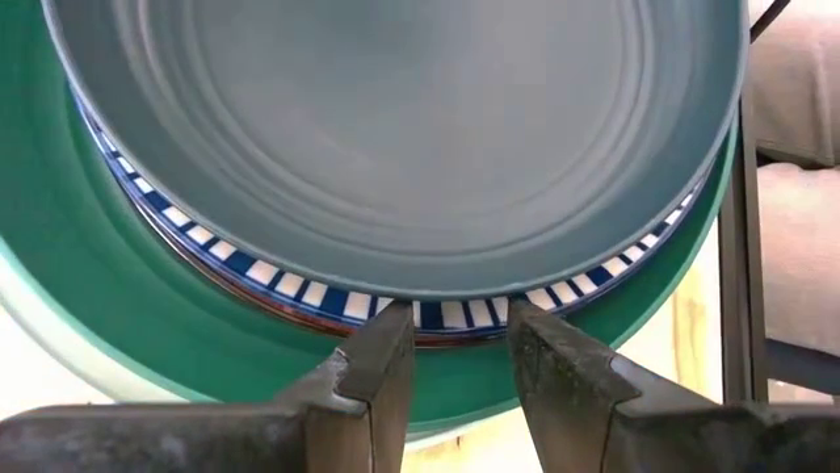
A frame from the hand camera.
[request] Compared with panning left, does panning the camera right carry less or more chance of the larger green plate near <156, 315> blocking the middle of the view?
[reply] less
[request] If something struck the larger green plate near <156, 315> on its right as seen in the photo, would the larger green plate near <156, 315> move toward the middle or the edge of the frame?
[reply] the edge
